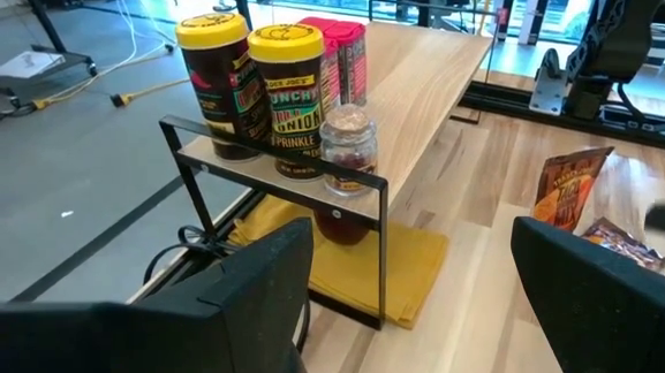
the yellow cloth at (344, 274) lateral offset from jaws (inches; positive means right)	-1.6
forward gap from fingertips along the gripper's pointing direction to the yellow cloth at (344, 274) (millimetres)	237
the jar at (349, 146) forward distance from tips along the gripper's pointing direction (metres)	0.148
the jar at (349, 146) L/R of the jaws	left
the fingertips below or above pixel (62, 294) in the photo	above
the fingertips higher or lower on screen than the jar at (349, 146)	lower
